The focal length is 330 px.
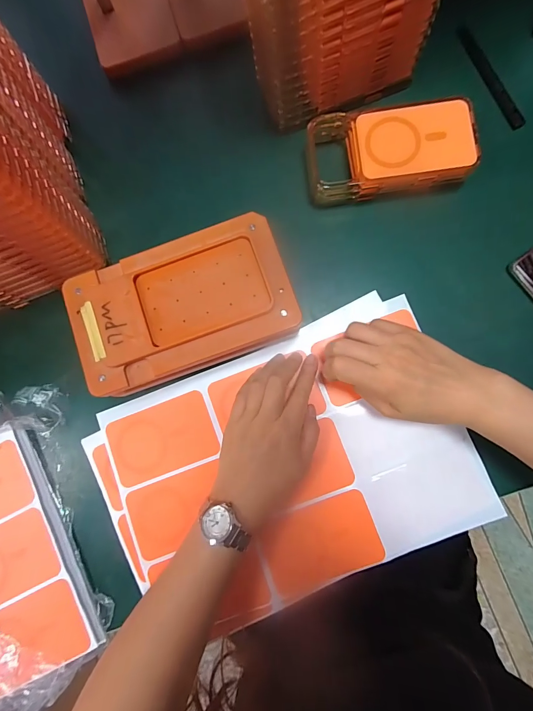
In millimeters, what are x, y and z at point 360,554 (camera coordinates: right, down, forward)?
(90, 191, 317)

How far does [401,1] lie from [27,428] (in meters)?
0.530

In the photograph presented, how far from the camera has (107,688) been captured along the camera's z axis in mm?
252

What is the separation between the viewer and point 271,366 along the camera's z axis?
32.9 centimetres

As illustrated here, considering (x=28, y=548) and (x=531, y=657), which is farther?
(x=531, y=657)

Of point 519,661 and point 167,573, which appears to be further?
point 519,661

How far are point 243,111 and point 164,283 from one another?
32.6 centimetres

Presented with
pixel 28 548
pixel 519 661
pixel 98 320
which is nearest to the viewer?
pixel 98 320

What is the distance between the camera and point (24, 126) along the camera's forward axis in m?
0.278

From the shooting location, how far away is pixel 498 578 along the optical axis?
100.3 centimetres

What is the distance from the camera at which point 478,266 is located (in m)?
0.359

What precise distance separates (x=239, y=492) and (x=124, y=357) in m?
0.157

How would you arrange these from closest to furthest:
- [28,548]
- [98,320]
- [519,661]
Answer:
[98,320]
[28,548]
[519,661]

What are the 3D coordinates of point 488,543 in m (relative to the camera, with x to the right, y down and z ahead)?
(0.680, 0.576, 1.008)

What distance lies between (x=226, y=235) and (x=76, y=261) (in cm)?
15.6

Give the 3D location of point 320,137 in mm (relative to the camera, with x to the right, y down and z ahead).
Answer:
(56, -226, 341)

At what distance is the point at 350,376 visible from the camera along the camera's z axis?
0.906 ft

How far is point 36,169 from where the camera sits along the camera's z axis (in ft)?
0.870

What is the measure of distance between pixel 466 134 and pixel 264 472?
38.2cm

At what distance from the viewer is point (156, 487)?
340mm

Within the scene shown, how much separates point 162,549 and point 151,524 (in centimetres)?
2.6

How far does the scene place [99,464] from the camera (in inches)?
13.46
